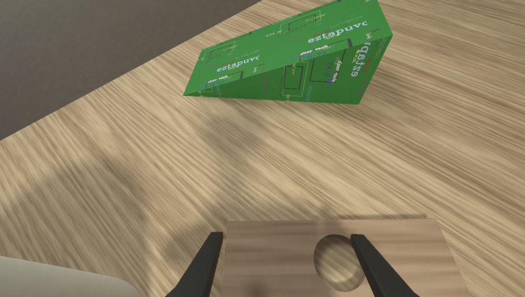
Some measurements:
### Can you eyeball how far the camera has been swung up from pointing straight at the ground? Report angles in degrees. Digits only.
34

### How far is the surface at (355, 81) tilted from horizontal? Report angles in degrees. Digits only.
90

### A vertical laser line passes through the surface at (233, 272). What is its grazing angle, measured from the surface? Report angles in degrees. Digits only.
90

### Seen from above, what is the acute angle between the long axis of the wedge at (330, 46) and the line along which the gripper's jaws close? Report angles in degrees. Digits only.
4

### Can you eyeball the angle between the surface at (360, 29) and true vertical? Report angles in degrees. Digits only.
69

